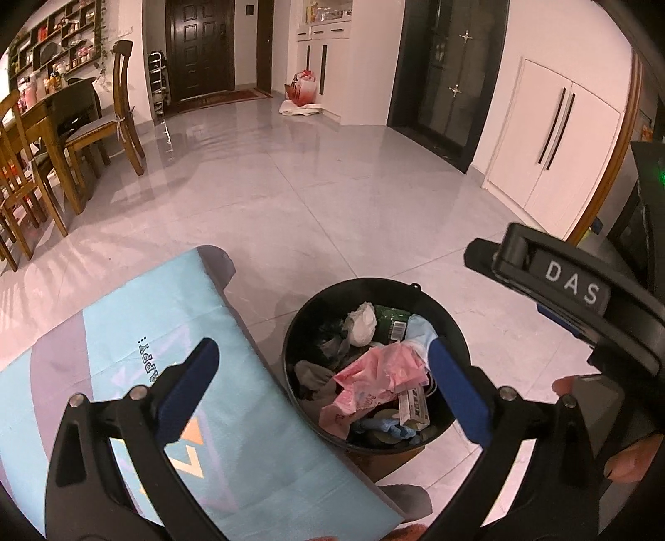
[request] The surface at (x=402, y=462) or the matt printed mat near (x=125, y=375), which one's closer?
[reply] matt printed mat near (x=125, y=375)
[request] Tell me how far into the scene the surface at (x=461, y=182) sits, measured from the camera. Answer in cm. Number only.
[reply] 139.5
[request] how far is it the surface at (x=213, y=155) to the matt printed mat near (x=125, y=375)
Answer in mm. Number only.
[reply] 1514
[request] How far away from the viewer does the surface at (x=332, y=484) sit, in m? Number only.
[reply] 0.197
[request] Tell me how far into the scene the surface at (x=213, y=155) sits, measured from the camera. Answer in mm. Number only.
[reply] 1411
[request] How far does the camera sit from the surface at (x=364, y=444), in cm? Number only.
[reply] 27.6
